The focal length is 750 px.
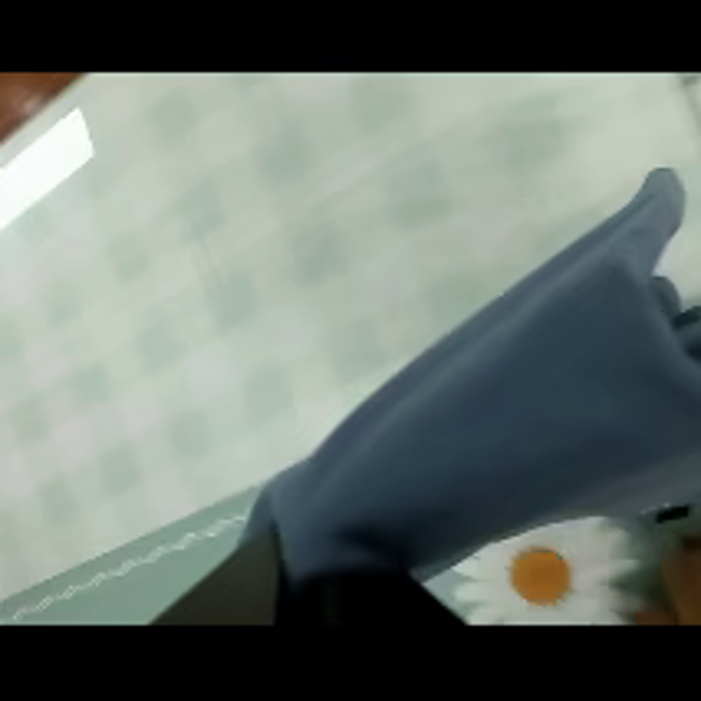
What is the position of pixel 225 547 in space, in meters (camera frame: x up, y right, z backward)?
(-0.163, -0.103, -0.608)

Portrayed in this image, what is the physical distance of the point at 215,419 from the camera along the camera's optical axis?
0.61 m

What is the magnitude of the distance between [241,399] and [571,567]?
0.891 feet

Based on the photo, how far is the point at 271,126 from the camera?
58.7 cm

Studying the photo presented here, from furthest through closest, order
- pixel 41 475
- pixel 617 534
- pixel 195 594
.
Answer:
pixel 41 475 → pixel 617 534 → pixel 195 594

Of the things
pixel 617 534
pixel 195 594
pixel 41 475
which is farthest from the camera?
pixel 41 475

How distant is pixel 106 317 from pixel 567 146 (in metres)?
0.39

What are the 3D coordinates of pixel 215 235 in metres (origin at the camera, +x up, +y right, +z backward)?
(0.093, -0.109, -0.607)

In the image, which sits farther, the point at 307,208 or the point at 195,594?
the point at 307,208

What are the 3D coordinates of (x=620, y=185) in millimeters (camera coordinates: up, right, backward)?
(103, 169, -495)

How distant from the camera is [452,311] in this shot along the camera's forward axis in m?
0.54

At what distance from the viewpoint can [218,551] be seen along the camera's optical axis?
0.61 meters

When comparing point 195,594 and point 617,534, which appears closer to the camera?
point 195,594

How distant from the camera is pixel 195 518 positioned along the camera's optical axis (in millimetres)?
616

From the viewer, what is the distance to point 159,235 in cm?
62.7

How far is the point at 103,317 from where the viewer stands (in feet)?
2.13

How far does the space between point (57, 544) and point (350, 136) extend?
445mm

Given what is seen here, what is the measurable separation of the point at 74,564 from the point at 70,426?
128 millimetres

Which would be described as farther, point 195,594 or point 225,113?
point 225,113

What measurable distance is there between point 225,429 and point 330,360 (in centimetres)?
10.9

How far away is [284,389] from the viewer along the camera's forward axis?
0.58 meters

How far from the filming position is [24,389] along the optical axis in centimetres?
68.5

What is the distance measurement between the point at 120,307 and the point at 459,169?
1.007ft
